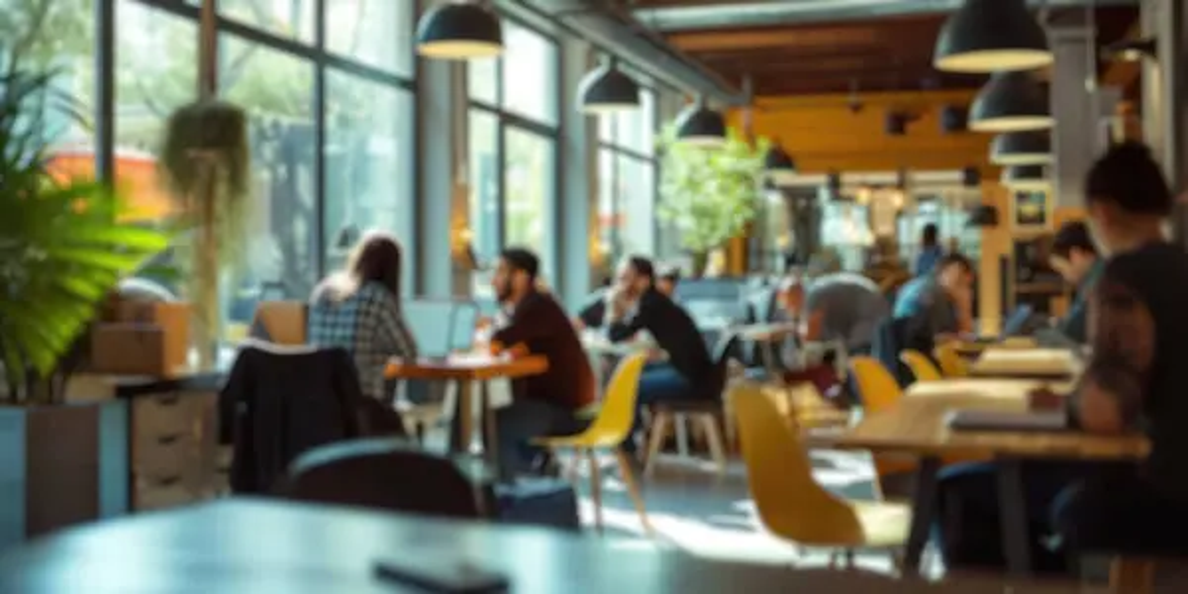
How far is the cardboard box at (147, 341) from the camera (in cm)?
573.4
